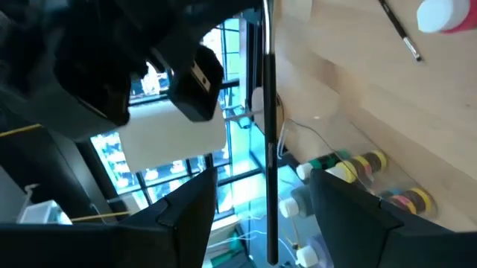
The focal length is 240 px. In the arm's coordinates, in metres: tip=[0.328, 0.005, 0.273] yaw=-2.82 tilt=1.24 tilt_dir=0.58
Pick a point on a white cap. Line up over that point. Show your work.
White cap: at (288, 205)
Spot straight below the gripper: right of the image
Gap right in the image ≈ -0.145 m
Gap up in the image ≈ -0.231 m
Image right, in the arm's axes = (cos(yaw), sin(yaw)) = (cos(-2.82), sin(-2.82)) = (-0.949, -0.316)
Image up, in the arm's axes = (-sin(yaw), cos(yaw)) = (0.316, -0.949)
Move = gap right × image right + gap up × image up = -0.145 × (-0.949, -0.316) + (-0.231) × (0.316, -0.949) = (0.065, 0.265) m
Goal = tip + move = (0.328, 0.005) + (0.065, 0.265) = (0.393, 0.270) m
Length of the move = √(0.065² + 0.265²) = 0.273 m
Lined up already (within 0.02 m)? 0.273 ≥ 0.02, so no
